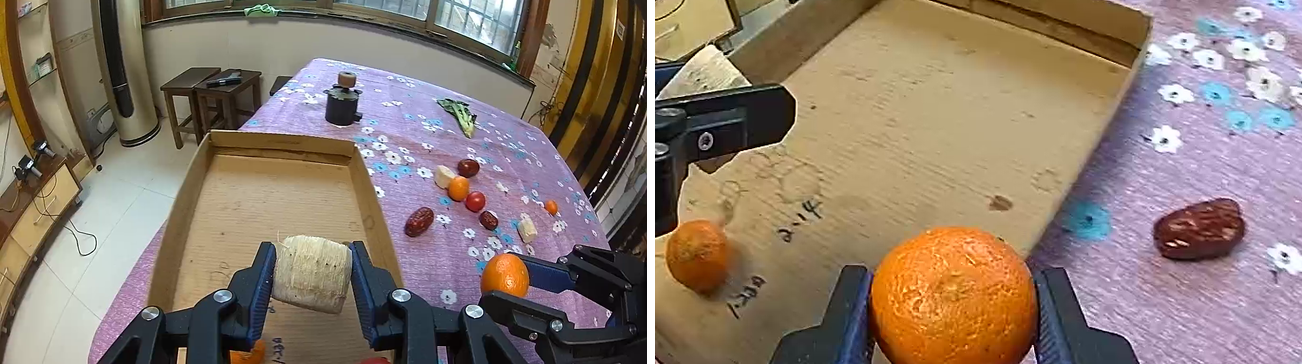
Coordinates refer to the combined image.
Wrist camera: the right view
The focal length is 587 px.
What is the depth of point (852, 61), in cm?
37.6
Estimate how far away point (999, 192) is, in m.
0.293
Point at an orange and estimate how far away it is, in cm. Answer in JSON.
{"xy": [955, 305], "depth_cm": 10.4}
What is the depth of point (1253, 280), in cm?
23.9
